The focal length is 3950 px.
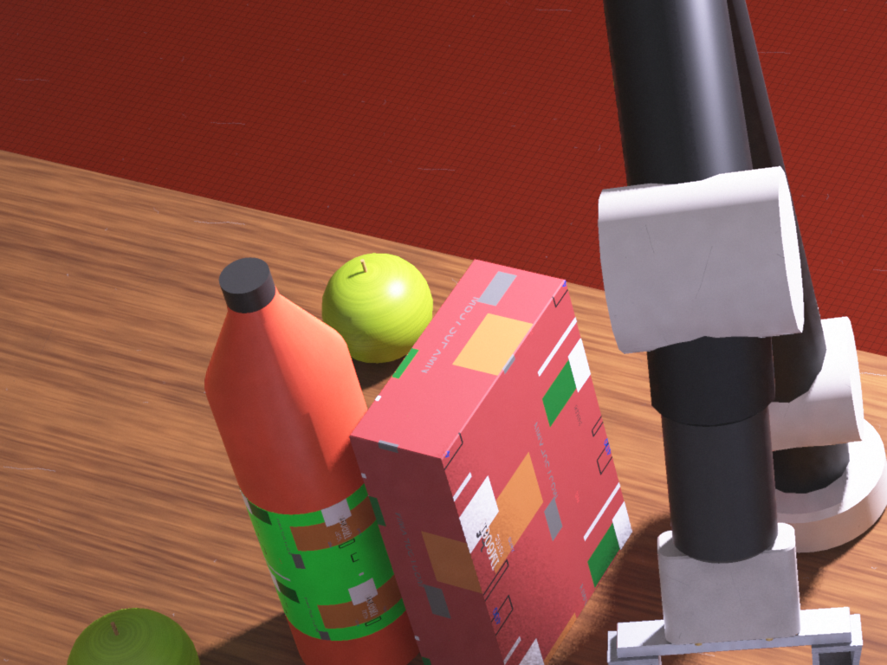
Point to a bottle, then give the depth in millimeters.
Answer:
(304, 473), 2324 millimeters

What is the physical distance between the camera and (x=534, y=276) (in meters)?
2.350

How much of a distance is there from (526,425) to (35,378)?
502 millimetres

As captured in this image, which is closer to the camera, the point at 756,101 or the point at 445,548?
the point at 756,101

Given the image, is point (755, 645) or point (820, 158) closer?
point (755, 645)

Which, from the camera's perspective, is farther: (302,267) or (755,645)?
(302,267)

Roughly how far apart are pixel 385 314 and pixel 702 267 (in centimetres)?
84.3

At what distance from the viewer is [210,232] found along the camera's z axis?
2788mm

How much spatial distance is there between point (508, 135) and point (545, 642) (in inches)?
58.56

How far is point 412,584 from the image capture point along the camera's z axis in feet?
7.766

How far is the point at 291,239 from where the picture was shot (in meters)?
2.764

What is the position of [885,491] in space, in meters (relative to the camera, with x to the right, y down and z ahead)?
(0.275, 0.099, 2.455)

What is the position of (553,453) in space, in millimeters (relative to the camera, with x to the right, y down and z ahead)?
(66, 73, 2376)

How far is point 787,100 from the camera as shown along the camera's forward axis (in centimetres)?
380.8

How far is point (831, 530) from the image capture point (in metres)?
2.433

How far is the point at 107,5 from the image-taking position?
4144 millimetres

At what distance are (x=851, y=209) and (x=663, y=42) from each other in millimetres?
1845

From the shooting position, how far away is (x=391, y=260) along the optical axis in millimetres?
2629
